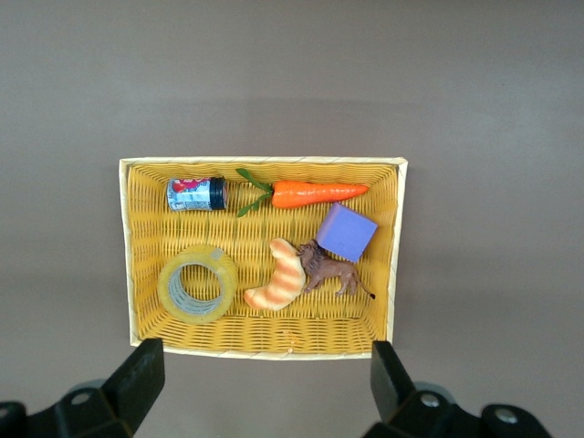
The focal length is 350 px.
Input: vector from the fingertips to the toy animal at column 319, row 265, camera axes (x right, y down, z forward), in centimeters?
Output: [4.9, 0.6, 36.1]
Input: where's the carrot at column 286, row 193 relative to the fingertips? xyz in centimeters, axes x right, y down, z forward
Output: [0.0, -9.8, 34.2]
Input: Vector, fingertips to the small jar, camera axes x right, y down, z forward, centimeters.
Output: [-12.4, -9.7, 32.8]
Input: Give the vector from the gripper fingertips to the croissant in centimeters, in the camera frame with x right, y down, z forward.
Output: [-1.8, 5.4, 36.6]
